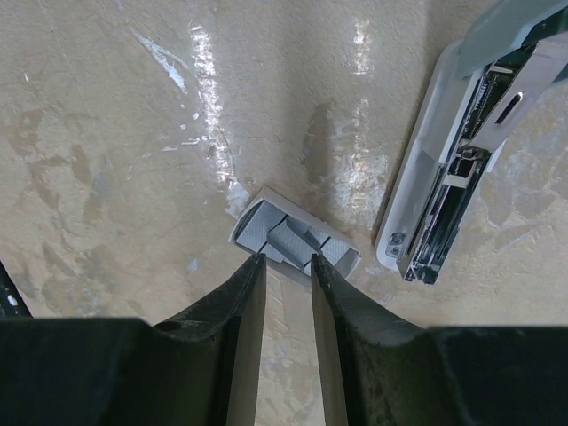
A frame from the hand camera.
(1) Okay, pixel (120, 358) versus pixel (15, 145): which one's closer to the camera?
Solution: Pixel (120, 358).
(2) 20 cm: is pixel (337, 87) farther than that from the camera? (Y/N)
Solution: N.
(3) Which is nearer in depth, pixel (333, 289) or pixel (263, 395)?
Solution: Pixel (333, 289).
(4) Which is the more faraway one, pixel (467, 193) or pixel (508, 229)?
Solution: Pixel (508, 229).
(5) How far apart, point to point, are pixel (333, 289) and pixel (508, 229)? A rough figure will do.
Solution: About 12 cm.
